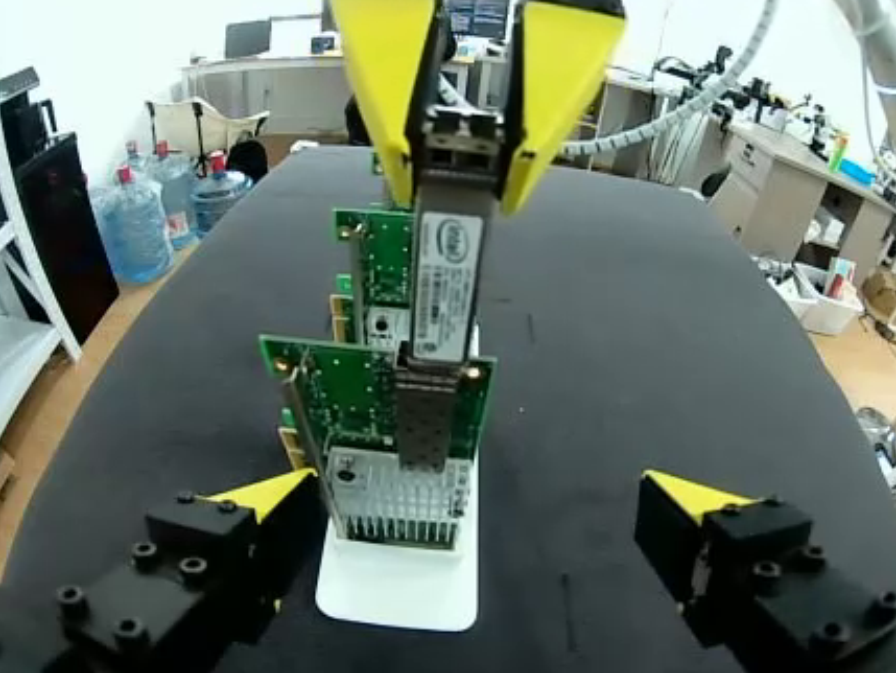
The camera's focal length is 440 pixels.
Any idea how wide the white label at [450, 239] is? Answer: 1.4 cm.
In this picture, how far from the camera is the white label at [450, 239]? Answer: 9.4 cm.
